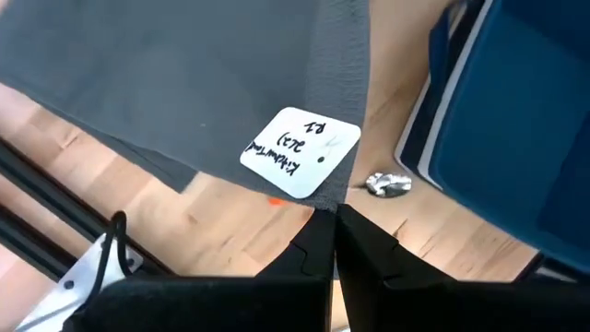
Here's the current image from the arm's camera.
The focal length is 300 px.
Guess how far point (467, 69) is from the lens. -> That's 25.6 centimeters.
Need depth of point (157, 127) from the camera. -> The depth is 32.2 centimeters.
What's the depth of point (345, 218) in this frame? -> Maybe 9.2 centimeters.
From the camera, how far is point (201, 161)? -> Looks like 33.1 centimeters.
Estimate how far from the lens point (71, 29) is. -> I'd estimate 30.3 centimeters.
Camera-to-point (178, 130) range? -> That's 32.5 centimeters.
